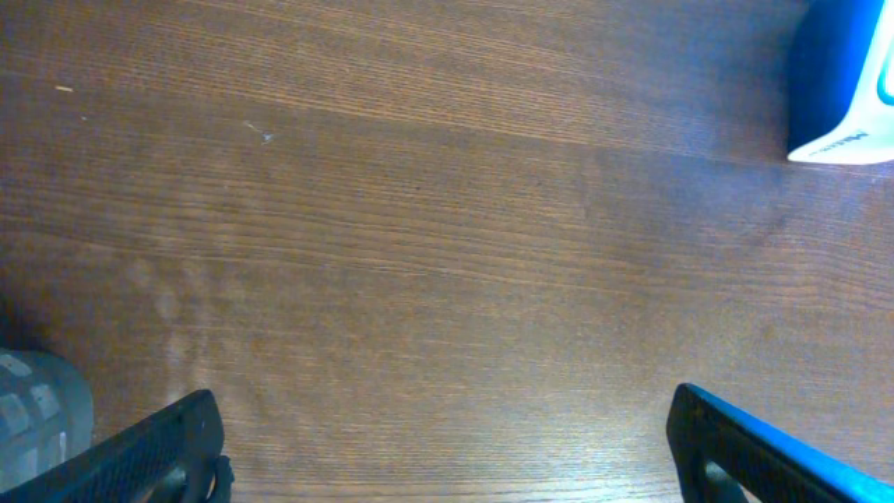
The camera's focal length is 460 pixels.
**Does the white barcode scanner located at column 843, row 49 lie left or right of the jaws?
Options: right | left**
right

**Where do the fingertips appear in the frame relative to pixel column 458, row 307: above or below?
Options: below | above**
below

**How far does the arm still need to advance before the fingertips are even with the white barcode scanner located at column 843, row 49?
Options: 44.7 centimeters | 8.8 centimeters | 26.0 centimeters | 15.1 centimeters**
26.0 centimeters

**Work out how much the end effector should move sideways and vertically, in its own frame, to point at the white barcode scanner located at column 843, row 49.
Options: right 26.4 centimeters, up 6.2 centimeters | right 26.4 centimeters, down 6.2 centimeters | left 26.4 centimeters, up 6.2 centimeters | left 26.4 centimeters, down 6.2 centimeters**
right 26.4 centimeters, up 6.2 centimeters

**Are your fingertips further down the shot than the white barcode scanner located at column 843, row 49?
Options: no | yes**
yes

